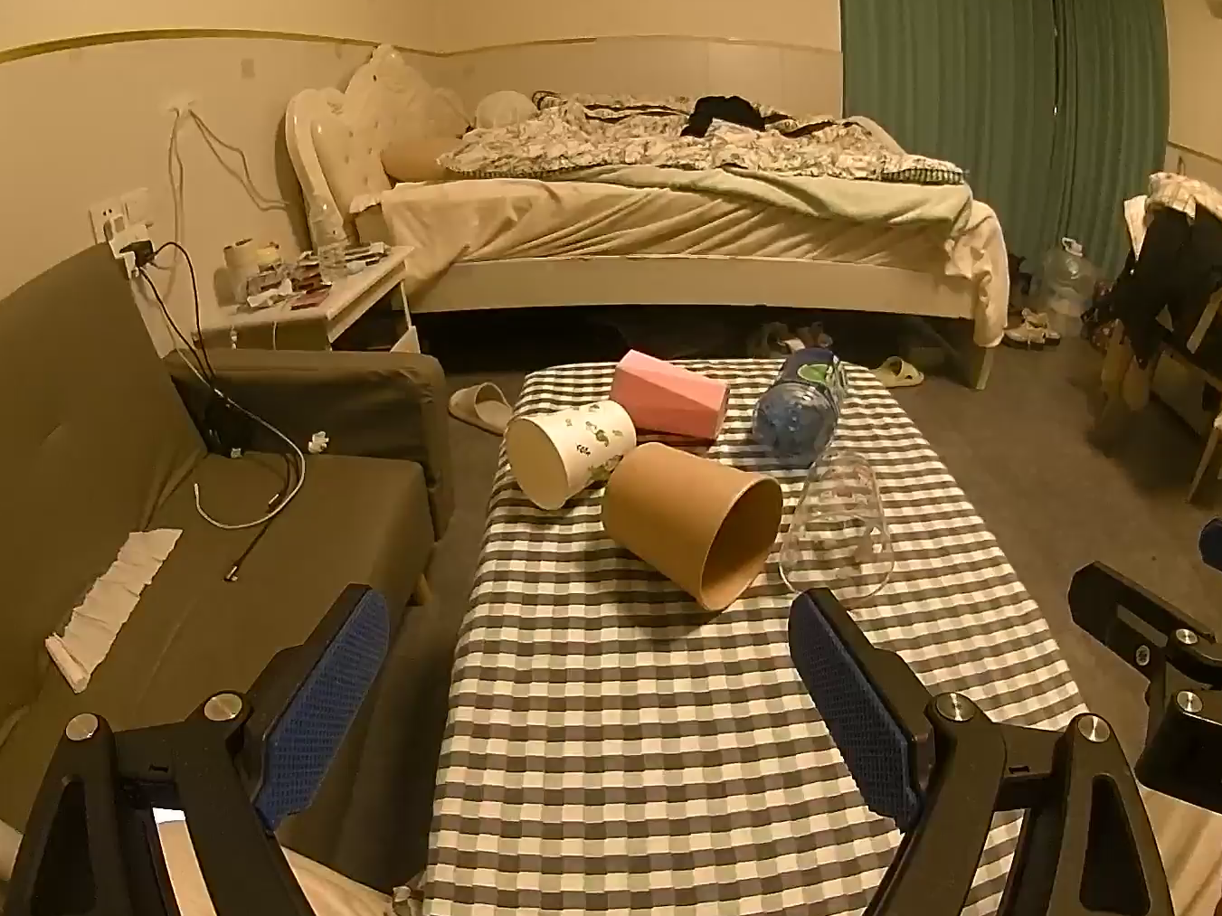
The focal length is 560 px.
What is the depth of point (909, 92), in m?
2.28
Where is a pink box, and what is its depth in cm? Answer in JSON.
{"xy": [670, 399], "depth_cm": 47.0}
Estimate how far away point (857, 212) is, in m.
1.28
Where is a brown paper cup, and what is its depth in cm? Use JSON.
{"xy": [696, 517], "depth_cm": 30.5}
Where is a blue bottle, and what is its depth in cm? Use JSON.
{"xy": [796, 415], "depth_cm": 43.6}
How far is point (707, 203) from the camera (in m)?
1.36
